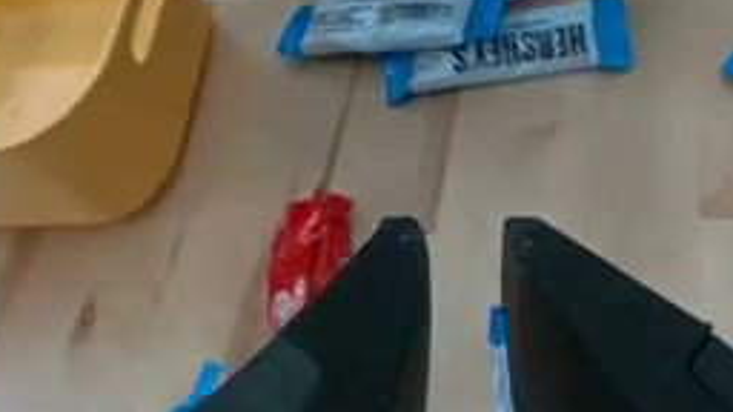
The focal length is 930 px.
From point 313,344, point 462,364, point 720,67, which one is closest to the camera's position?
point 313,344

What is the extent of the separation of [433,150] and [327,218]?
0.159ft

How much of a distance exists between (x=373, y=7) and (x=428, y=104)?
0.05m

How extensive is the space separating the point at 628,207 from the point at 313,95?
133 mm

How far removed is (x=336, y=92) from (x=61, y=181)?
111 millimetres

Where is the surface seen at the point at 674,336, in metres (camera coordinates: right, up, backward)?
(0.025, -0.010, -0.075)

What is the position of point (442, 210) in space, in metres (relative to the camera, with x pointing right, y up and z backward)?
(0.027, -0.001, -0.332)

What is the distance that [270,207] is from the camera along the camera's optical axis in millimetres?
352

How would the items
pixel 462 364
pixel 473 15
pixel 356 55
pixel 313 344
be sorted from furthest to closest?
pixel 356 55 → pixel 473 15 → pixel 462 364 → pixel 313 344

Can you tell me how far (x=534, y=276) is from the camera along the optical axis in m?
0.09

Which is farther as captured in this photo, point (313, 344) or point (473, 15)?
point (473, 15)

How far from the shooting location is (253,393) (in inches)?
2.63

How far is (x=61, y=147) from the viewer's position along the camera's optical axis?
308 millimetres

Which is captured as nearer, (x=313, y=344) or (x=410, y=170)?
(x=313, y=344)

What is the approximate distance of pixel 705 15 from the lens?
339 millimetres

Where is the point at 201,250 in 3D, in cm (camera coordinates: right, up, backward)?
(-6.1, -1.6, -35.1)

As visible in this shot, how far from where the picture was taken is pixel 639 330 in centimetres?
7.7

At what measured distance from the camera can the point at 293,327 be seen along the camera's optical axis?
7.8 cm

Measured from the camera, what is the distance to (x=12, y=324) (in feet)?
1.18

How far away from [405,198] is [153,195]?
103 millimetres

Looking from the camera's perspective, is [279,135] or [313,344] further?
[279,135]

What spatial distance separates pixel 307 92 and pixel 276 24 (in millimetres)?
43

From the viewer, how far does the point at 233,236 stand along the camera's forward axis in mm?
351
